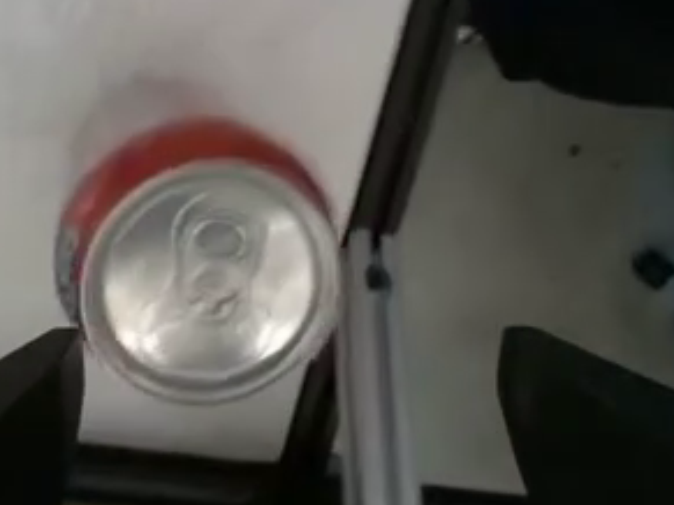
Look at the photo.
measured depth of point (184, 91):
0.26 m
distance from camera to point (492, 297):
0.92 m
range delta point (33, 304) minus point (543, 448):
0.17 m
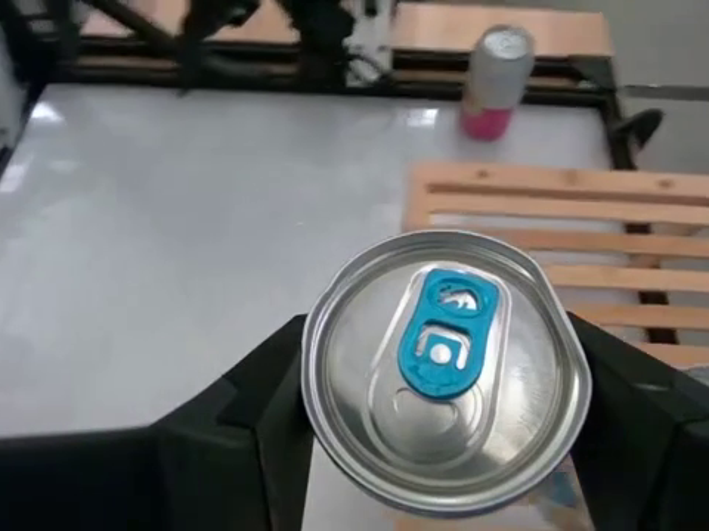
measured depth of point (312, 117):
0.62 m
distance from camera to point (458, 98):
0.62 m
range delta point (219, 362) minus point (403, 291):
0.39 m
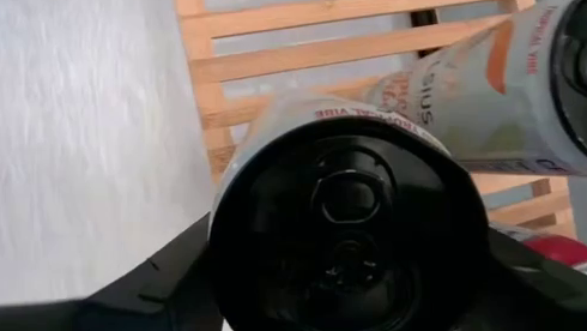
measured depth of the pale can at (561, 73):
0.10 m
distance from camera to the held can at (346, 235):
0.08 m
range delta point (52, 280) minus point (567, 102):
0.26 m
